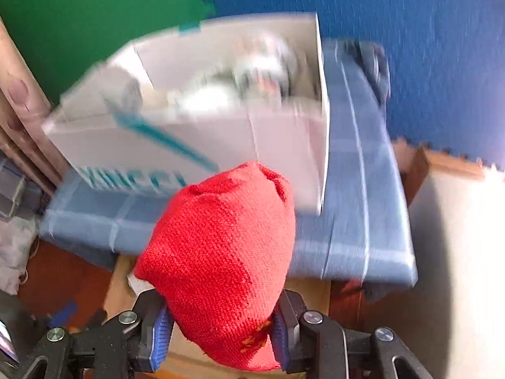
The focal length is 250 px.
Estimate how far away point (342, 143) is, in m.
0.24
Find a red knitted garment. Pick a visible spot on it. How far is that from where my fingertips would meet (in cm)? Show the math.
Where the fingertips would meet: pixel (221, 274), depth ≈ 12.9 cm
Red knitted garment: pixel (217, 256), depth ≈ 8.0 cm
Ahead = object depth - fingertip depth = 8.0 - 12.9 = -4.9 cm
Right of the fingertips ≈ -0.2 cm
Down from the fingertips ≈ -2.0 cm
Distance = √(ahead² + right² + down²) = √((-4.9)² + (-0.2)² + (-2.0)²) = 5.3 cm
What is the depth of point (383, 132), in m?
0.24
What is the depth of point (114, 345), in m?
0.07
